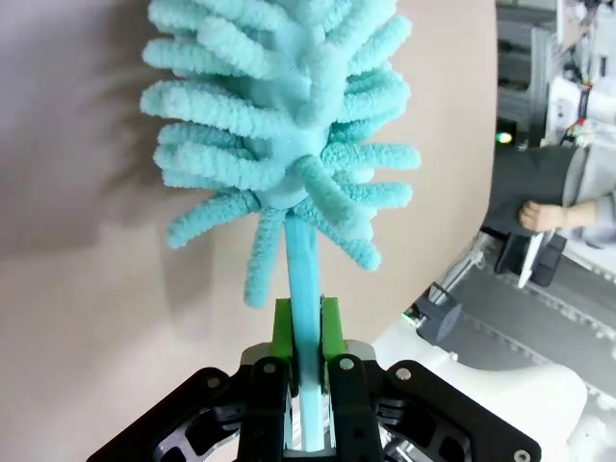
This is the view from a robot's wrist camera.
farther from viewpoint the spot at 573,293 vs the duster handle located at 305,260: the spot at 573,293
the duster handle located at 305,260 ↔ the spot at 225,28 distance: 7.4 cm
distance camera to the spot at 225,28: 7.0 cm
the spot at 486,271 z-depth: 306.2 cm
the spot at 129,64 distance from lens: 11.0 cm
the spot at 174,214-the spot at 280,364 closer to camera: the spot at 280,364
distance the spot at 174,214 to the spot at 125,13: 9.0 cm
